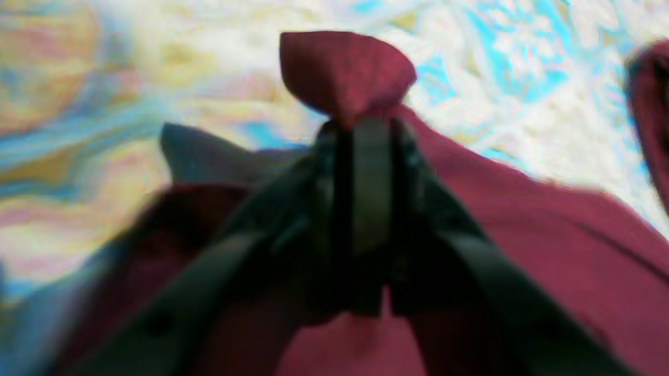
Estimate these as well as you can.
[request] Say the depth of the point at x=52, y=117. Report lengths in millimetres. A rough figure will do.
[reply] 164 mm
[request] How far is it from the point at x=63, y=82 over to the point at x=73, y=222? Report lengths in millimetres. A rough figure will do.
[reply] 49 mm
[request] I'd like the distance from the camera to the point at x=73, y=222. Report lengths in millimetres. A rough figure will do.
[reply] 163 mm
